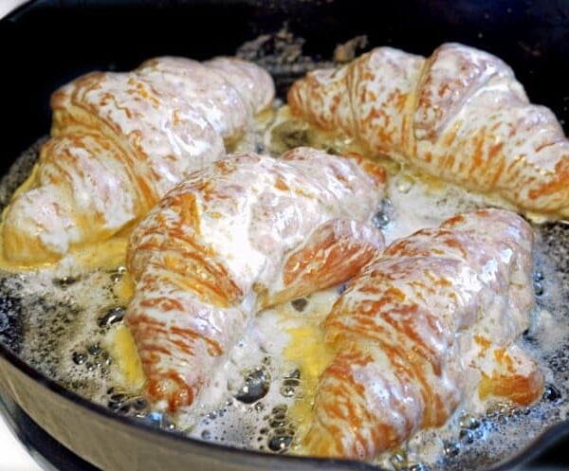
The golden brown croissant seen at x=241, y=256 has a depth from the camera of 44 centimeters.
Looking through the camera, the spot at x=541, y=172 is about 49 centimeters away.
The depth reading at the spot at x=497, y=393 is 43 centimeters.
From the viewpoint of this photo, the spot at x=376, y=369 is 41 centimeters away.
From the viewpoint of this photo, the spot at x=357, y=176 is 49 centimeters away.
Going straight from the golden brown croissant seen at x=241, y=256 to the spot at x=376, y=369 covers 6 centimeters.
